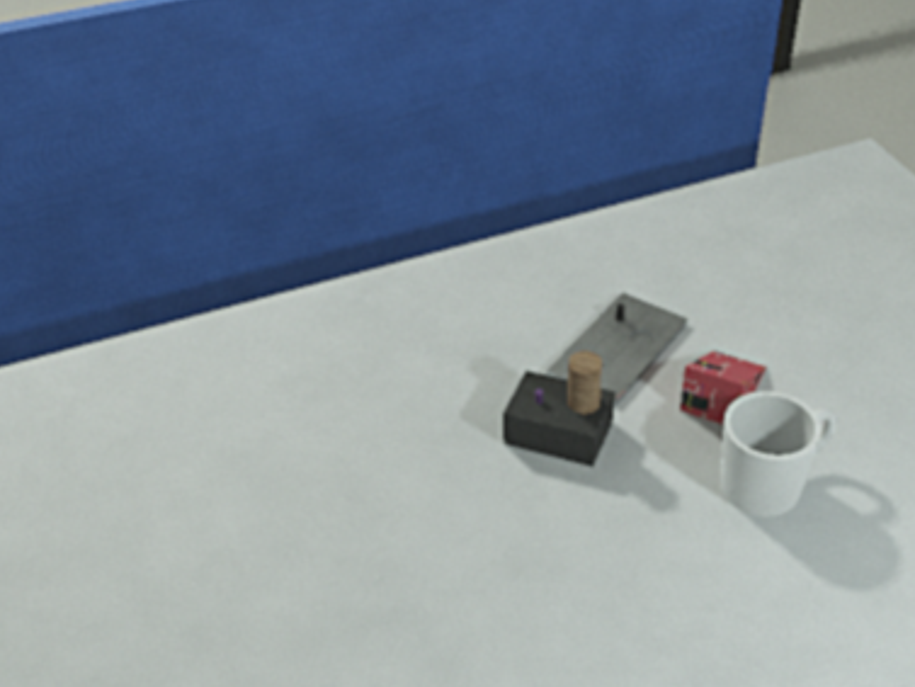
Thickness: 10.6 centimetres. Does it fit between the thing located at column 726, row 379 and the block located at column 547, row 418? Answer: no
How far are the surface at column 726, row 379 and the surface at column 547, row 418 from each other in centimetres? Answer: 15.3 centimetres
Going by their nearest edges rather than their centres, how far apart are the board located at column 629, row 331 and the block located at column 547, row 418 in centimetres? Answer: 1.8 centimetres
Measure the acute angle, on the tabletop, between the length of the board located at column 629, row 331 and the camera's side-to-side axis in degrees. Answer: 54 deg
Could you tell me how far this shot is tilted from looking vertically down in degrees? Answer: 49 deg
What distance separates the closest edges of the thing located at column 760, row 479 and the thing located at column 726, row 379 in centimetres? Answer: 3.1 centimetres
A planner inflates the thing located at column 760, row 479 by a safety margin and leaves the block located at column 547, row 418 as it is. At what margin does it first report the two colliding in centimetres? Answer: 10.0 centimetres
